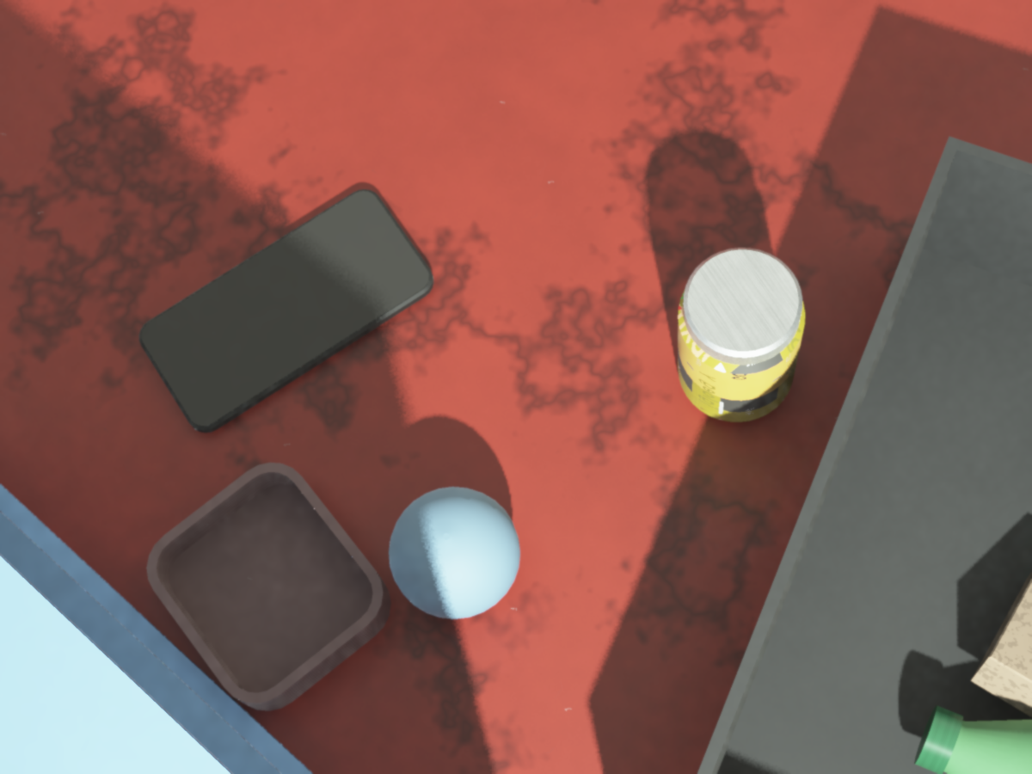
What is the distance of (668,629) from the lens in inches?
34.06

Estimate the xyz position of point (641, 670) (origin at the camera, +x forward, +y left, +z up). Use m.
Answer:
(0.860, -0.064, -0.145)

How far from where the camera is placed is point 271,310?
0.935 m

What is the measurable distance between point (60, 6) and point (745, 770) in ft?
1.988

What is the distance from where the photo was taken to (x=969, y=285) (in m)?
0.909

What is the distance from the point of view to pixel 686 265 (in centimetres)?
93.1

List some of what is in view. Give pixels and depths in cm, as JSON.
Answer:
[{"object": "tray", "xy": [268, 586], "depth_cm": 88.8}, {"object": "phone", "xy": [285, 310], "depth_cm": 93.4}]

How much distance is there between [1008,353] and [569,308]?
0.776 feet

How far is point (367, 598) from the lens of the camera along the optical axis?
88.2 cm

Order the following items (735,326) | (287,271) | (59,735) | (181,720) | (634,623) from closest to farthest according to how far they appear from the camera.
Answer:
(59,735) < (181,720) < (735,326) < (634,623) < (287,271)

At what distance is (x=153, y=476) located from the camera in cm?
91.8

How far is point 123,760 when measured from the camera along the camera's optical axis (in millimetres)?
540

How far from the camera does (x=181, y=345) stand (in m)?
0.933

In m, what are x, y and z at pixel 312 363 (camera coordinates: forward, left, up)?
(0.924, 0.112, 0.013)

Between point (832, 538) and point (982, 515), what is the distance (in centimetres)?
7.8

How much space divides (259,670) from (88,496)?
0.140 m

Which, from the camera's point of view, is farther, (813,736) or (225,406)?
(225,406)

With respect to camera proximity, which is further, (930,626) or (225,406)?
(225,406)
